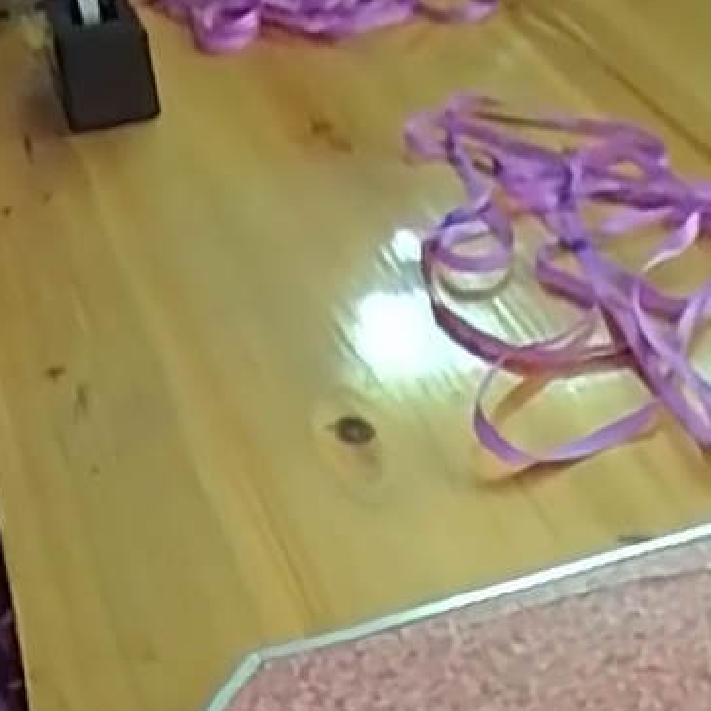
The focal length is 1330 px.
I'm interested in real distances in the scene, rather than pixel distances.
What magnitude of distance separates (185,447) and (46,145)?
30.5cm

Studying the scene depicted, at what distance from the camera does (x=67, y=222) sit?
828mm

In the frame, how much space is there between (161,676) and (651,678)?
0.642 ft

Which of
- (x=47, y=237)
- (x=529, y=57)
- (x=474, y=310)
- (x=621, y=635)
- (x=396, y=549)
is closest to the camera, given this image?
(x=621, y=635)

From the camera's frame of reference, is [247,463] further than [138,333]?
No

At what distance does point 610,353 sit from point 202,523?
0.735 feet

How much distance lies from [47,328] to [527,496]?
0.908 feet

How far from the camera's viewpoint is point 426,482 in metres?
0.619

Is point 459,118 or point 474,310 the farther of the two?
point 459,118

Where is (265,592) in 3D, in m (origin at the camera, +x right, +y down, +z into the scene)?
(-0.040, 0.106, 0.589)

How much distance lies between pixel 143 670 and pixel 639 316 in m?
0.318

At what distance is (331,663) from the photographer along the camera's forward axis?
0.496m

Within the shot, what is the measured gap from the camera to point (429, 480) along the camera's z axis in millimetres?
619

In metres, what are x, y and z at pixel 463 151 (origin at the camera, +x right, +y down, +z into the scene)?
(0.066, -0.125, 0.819)

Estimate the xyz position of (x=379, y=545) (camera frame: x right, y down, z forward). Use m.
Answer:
(0.011, 0.088, 0.609)

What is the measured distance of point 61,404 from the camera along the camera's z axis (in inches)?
25.74

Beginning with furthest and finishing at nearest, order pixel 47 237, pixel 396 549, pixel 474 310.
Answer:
pixel 47 237 → pixel 474 310 → pixel 396 549

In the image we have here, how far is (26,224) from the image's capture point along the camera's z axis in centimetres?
81.9

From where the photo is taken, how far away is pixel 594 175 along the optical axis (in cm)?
78.4

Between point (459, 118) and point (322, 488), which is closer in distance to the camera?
point (322, 488)

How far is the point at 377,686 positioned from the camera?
0.489 metres

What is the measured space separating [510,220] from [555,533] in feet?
0.694

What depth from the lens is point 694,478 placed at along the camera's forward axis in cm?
63.4
